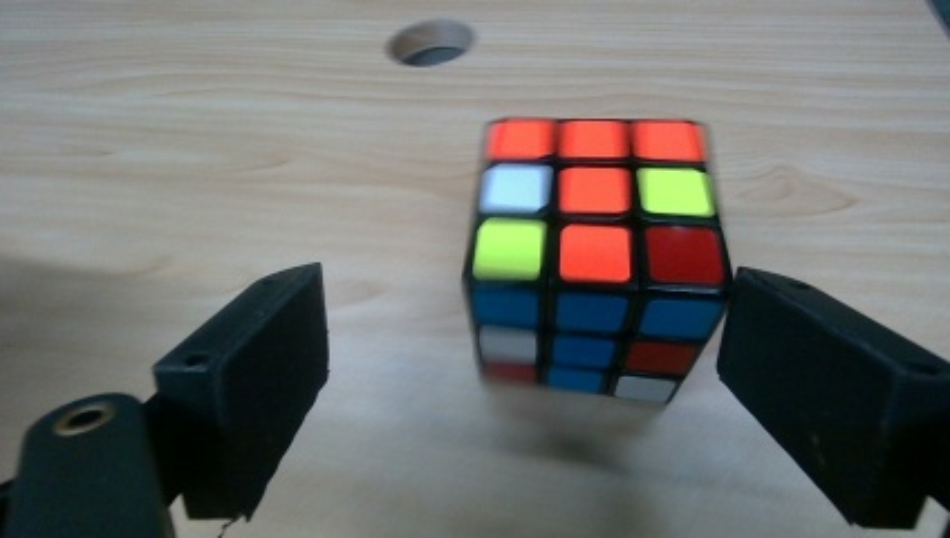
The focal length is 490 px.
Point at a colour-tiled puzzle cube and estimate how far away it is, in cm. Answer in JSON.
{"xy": [599, 274], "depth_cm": 10.5}
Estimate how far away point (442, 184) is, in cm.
20.3
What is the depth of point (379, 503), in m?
0.132
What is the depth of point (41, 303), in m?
0.188
